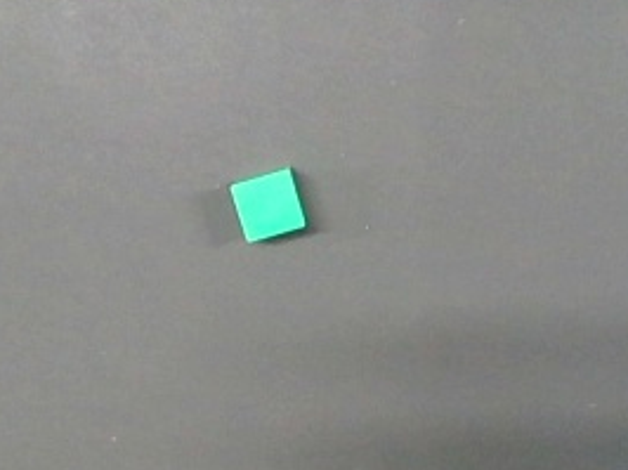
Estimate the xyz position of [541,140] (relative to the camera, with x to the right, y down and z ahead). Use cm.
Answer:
(13.9, -5.7, 56.3)

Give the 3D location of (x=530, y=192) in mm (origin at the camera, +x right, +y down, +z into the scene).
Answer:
(133, -26, 567)

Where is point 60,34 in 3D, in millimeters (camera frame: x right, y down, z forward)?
(-152, -120, 552)

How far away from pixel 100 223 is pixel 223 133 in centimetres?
9.4

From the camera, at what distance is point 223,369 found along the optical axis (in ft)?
1.90

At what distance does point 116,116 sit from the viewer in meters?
0.56

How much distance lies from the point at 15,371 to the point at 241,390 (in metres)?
0.14

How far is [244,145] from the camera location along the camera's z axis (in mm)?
562

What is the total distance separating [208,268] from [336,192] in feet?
0.30

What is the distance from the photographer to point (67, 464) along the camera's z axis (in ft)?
1.92

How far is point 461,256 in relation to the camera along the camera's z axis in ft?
1.87

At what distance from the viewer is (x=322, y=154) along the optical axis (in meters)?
0.56

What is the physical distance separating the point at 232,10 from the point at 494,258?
0.721 ft

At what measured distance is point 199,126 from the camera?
56.0 centimetres

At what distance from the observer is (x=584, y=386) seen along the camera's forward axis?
58.2 cm

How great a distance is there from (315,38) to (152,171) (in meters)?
0.13

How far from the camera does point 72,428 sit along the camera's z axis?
1.911 ft

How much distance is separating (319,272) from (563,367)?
0.545 ft
